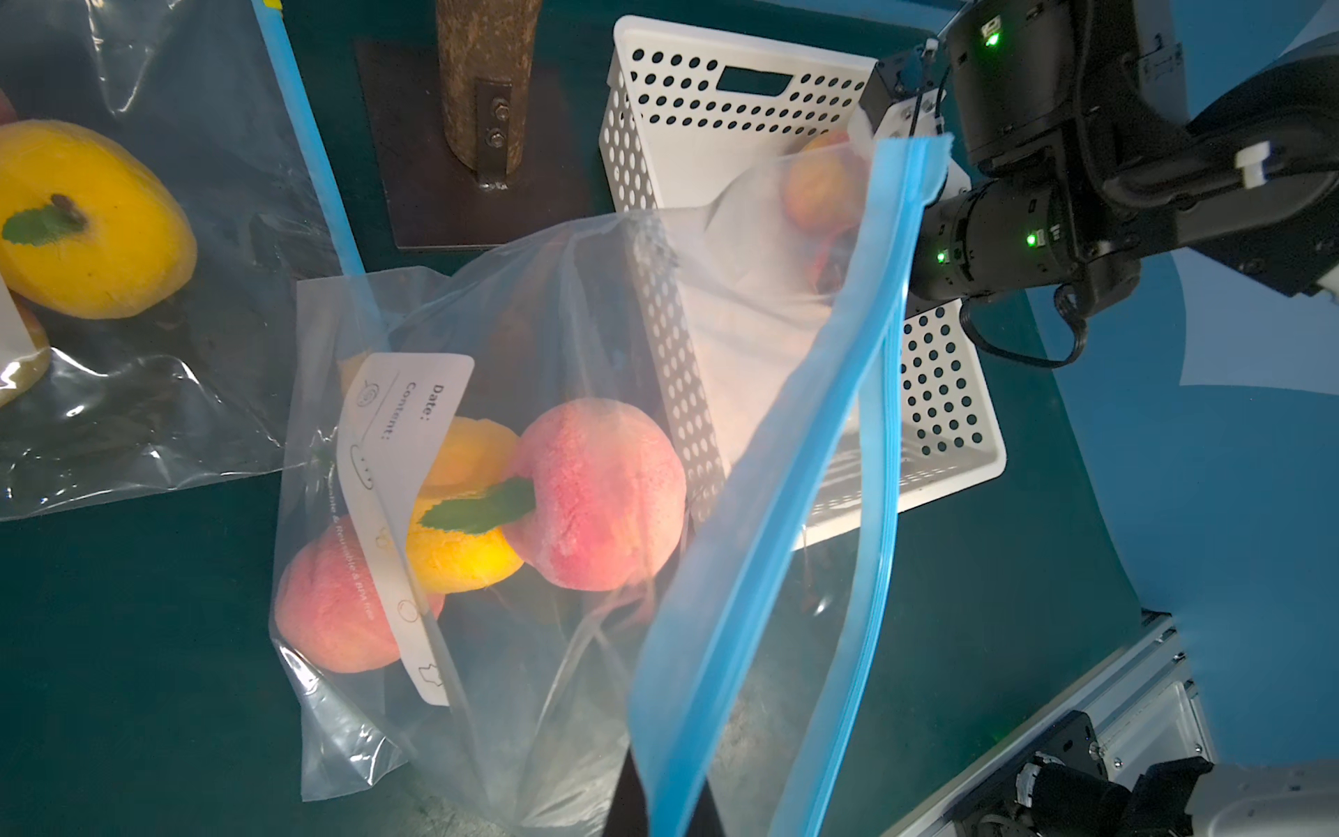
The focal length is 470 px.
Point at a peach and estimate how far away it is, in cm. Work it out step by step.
Location: (332, 623)
Endpoints: (304, 547), (350, 672)
Apparent span = sqrt((350 - 304)^2 + (672 - 547)^2) = 133 px
True span ≈ 5.8 cm
Depth = focal length * true span / apparent span = 470 * 5.8 / 133 = 20.5 cm
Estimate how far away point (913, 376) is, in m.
0.416
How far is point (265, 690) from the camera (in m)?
0.244
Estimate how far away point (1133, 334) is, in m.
0.493
